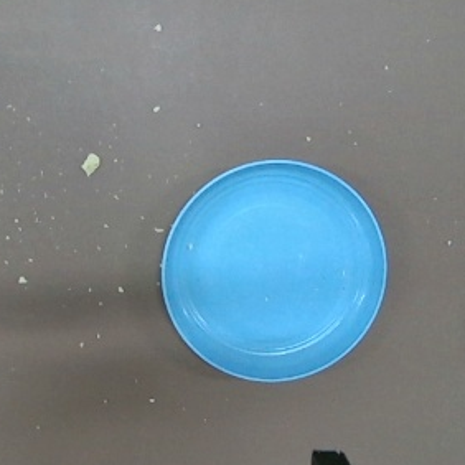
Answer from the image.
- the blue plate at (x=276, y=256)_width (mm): 199
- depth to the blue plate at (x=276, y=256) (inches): 22.7
